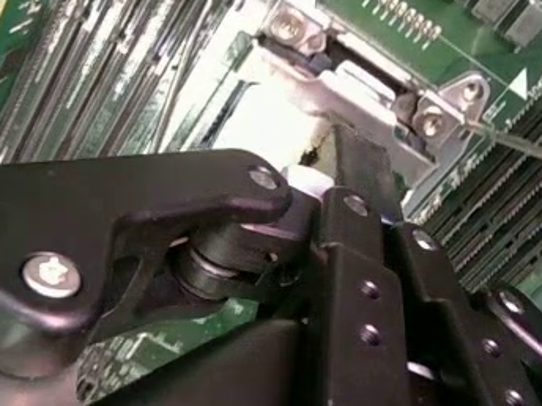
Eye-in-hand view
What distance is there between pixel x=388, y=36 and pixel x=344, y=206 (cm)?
6.0
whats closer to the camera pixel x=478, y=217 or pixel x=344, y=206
pixel x=344, y=206
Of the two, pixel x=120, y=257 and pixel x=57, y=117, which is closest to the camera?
pixel x=120, y=257
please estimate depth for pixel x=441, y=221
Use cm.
18.4
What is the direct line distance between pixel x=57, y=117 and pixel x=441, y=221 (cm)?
11.4
